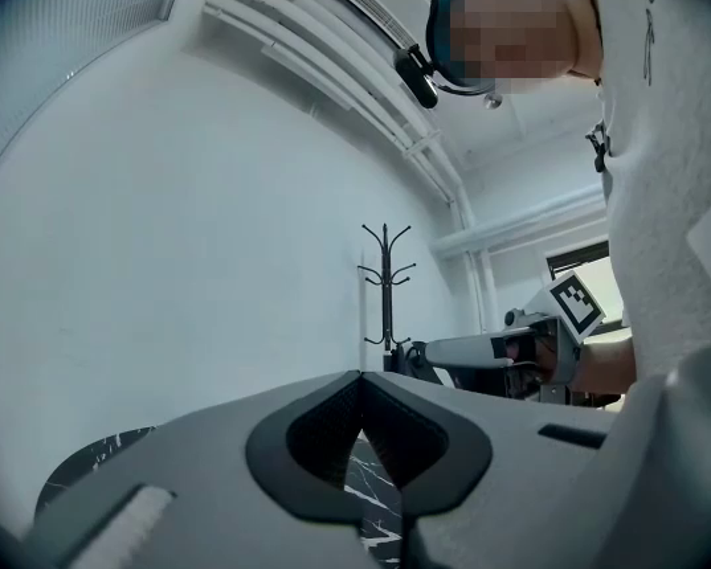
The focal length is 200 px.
- Depth of the spot at (180, 318) from the viewer?
- 0.58 metres
- Depth of the spot at (363, 126) from the viewer?
- 1.73 metres
- Depth of the spot at (503, 189) from the viewer?
- 1.85 metres
- Depth of the spot at (332, 310) from the viewer?
- 1.05 metres
- Depth of the spot at (372, 97) from the viewer?
- 1.18 metres
